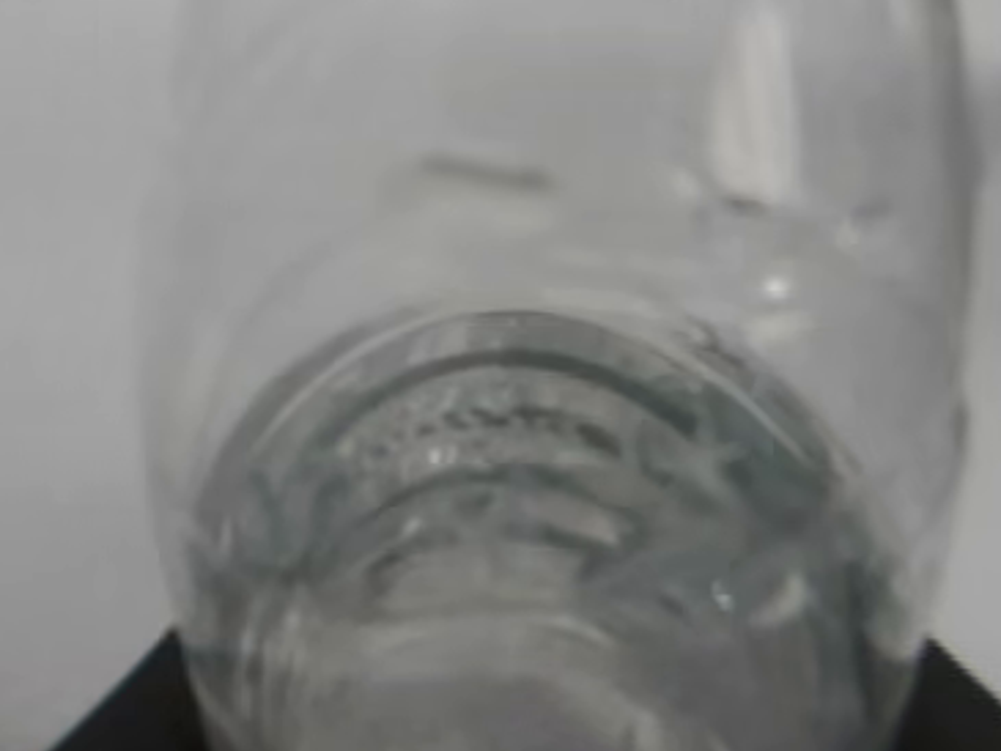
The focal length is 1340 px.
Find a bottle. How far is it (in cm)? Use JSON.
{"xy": [560, 234], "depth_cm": 28.3}
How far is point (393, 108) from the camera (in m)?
0.316
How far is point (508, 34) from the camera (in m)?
0.347
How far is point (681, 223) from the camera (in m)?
0.292
